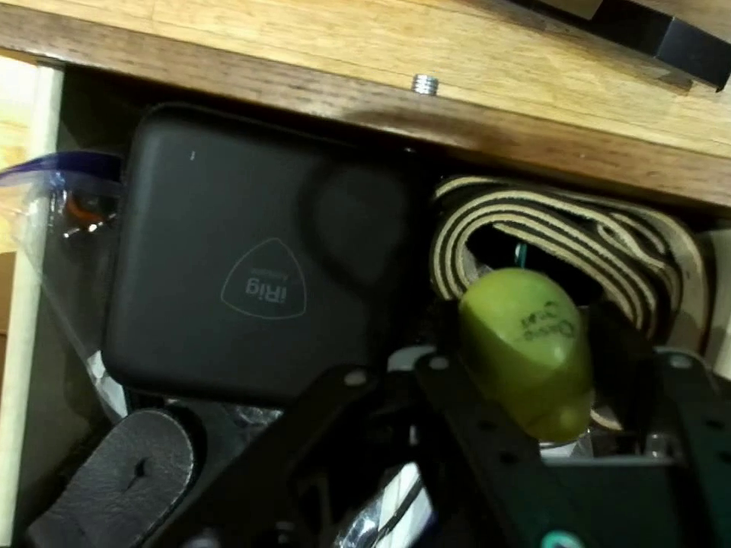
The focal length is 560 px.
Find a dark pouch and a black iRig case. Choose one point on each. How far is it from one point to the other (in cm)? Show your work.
Dark pouch: at (124, 473), depth ≈ 25.7 cm
Black iRig case: at (260, 267), depth ≈ 22.1 cm
Gap across the image ≈ 11.9 cm
Depth gap = 25.7 - 22.1 = 3.6 cm
Straight-line distance = √(gap across the image² + depth gap²) = √(11.9² + 3.6²) = 12.4 cm
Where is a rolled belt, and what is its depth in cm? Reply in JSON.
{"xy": [581, 237], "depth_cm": 23.8}
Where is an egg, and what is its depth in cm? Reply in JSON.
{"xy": [531, 343], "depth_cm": 15.3}
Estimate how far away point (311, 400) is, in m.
0.112
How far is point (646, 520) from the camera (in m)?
0.084
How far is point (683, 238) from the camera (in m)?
0.229
